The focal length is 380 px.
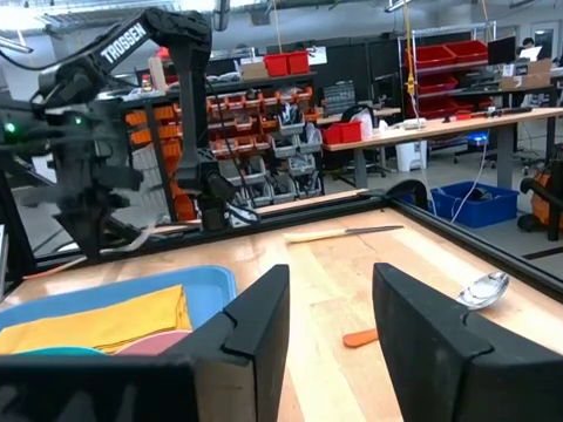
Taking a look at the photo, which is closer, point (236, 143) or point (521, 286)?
point (521, 286)

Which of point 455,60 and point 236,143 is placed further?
point 455,60

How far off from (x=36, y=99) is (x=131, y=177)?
0.15m

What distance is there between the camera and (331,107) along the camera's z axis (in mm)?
4286

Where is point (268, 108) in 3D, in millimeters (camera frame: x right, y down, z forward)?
(-78, -606, 2250)

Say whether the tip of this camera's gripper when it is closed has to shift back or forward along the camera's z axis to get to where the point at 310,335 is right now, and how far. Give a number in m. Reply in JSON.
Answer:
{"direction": "forward", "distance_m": 0.296}

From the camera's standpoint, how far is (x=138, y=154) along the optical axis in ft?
8.72

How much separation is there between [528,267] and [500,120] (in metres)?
2.45

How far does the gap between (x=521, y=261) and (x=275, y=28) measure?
4.86 metres

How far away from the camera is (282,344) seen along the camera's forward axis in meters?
0.09

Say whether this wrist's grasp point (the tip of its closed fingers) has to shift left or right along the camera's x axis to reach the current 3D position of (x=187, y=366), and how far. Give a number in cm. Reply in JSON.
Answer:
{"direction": "left", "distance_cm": 2.2}

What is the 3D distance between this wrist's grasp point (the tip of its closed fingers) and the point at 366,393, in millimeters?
252

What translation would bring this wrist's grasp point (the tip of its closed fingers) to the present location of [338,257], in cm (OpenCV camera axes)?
(7.5, 5.3, 47.9)

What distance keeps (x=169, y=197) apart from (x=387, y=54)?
10.907ft

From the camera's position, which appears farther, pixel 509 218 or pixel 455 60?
pixel 455 60

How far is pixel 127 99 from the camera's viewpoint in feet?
8.27

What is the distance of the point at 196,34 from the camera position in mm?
677

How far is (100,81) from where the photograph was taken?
1.776 ft

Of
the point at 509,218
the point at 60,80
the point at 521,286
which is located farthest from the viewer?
the point at 509,218

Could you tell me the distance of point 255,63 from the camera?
2185 millimetres

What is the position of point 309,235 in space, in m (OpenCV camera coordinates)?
(0.051, 0.044, 0.689)

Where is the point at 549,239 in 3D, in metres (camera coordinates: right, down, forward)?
(1.677, 0.180, 2.305)

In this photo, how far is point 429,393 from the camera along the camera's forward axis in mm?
70

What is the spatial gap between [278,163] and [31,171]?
1.77m

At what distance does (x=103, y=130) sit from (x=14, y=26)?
499.0cm

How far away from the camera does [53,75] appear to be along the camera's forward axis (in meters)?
0.50

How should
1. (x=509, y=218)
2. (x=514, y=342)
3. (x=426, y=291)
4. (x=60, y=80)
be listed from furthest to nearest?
(x=509, y=218)
(x=60, y=80)
(x=426, y=291)
(x=514, y=342)
